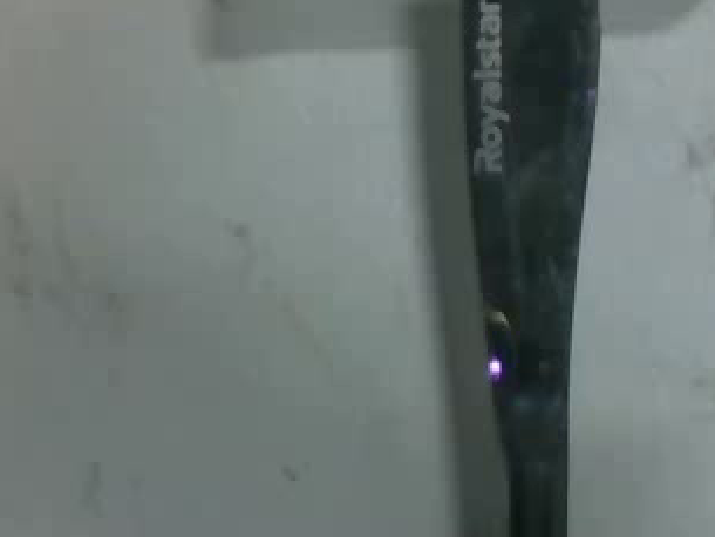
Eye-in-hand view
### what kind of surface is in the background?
a pale, scuffed, whitish-grey surface

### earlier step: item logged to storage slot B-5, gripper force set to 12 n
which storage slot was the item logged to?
it was logged to slot B-5.

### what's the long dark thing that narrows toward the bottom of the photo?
it looks like a glossy black handle of some tool or appliance, though it's hard to say which.

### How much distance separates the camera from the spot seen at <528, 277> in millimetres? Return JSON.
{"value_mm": 191}

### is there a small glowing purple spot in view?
yes, there's a small bright purple light in view.

